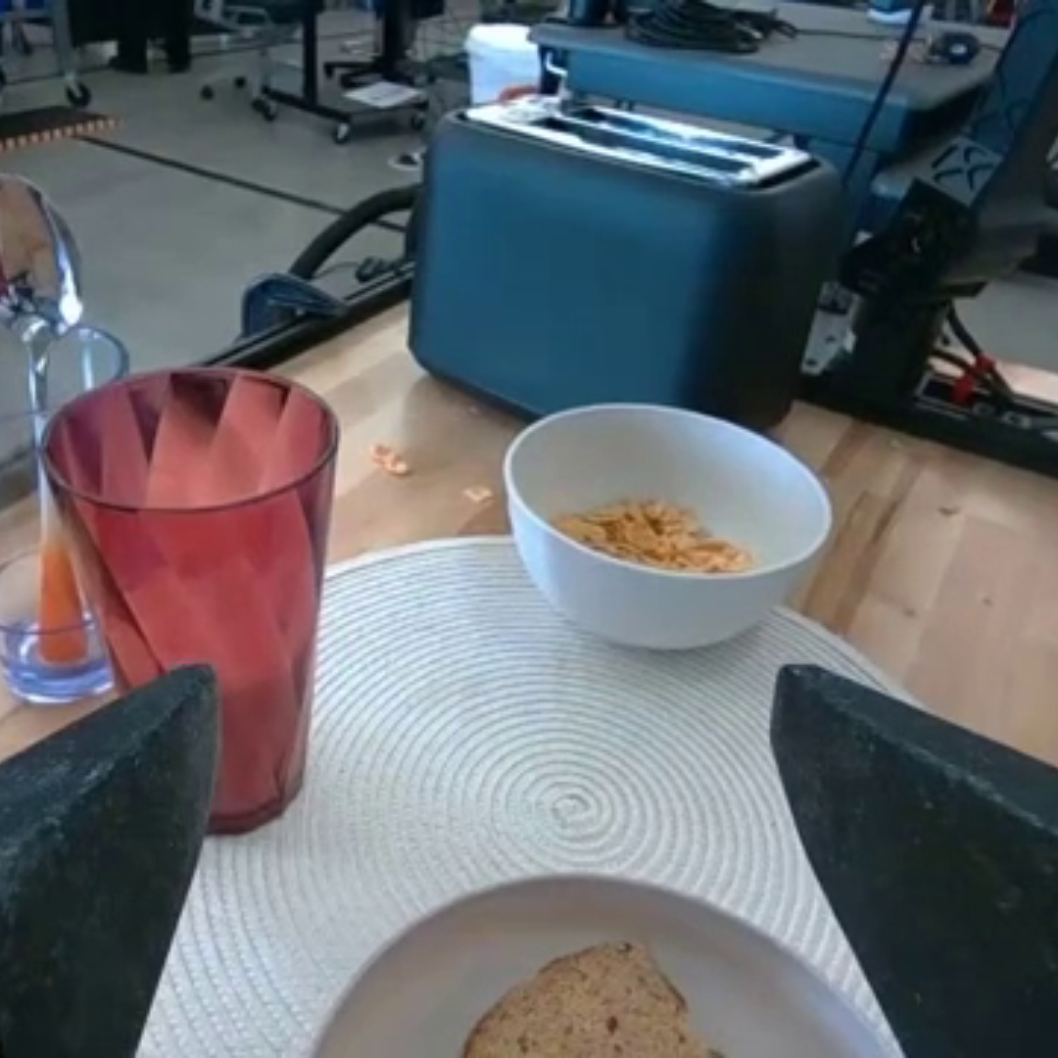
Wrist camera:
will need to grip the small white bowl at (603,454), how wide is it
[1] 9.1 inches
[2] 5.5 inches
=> 2
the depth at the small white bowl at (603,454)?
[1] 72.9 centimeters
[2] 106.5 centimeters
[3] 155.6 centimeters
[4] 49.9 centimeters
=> 4
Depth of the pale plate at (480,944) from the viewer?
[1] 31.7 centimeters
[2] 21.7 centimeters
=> 1
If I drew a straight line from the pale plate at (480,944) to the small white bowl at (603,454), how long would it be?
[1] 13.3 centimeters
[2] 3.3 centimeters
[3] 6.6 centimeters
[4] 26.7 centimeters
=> 4
